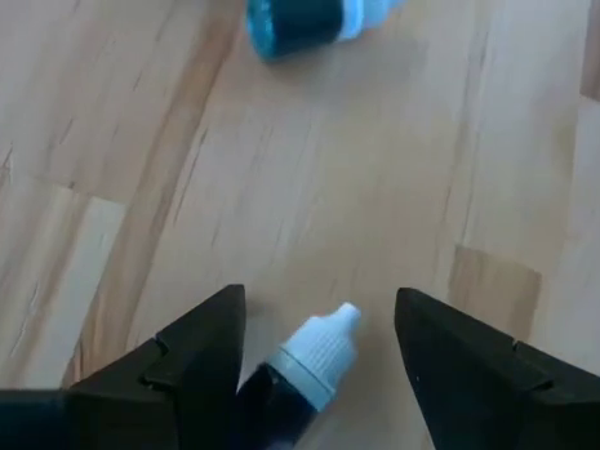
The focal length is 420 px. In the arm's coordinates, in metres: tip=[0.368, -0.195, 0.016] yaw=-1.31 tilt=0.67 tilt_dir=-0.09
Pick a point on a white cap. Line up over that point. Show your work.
White cap: at (306, 361)
Spot straight below the gripper: (324, 309)
Error right in the image: about -0.007 m
Error up in the image: about -0.012 m
Image right, in the arm's axes = (cos(yaw), sin(yaw)) = (cos(-1.31), sin(-1.31)) = (0.258, -0.966)
Image up, in the arm's axes = (-sin(yaw), cos(yaw)) = (0.966, 0.258)
Move = error right * image right + error up * image up = -0.007 * (0.258, -0.966) + (-0.012) * (0.966, 0.258) = (-0.013, 0.004) m
Goal = tip + move = (0.368, -0.195) + (-0.013, 0.004) = (0.355, -0.191) m
Distance to move = sqrt((-0.013)^2 + 0.004^2) = 0.014 m
Lined up to begin with (within 0.02 m)? 0.014 < 0.02, so yes
